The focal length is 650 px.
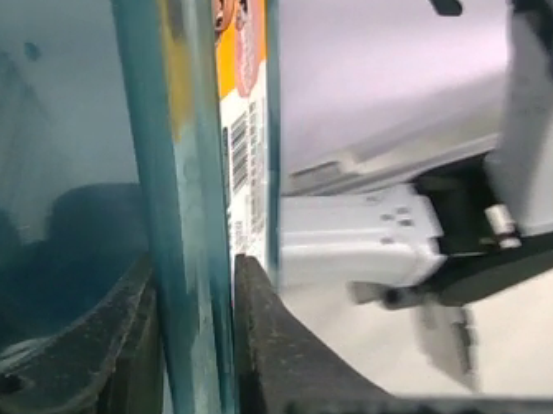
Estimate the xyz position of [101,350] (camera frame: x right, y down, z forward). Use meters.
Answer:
(-0.026, 0.021, 0.095)

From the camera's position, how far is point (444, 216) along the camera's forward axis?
468 millimetres

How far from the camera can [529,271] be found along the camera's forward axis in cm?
46.8

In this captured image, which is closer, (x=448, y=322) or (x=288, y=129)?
(x=448, y=322)

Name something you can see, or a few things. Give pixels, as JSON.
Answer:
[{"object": "blue wall", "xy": [177, 122]}]

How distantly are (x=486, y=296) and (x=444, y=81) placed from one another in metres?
0.349

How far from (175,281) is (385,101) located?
0.656 metres

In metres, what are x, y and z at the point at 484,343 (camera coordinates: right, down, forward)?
(0.404, 0.267, 1.293)

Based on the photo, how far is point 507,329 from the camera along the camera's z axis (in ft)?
4.188

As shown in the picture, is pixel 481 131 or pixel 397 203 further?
pixel 481 131

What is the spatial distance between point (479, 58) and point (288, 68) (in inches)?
9.07

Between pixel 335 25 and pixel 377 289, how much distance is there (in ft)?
0.998

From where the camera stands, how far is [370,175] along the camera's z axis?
78.3 cm

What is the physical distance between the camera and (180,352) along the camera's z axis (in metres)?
0.135

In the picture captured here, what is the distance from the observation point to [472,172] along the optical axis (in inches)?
19.15

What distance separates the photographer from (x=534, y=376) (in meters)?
1.436

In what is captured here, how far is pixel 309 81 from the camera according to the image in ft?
2.322

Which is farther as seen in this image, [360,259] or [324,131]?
[324,131]
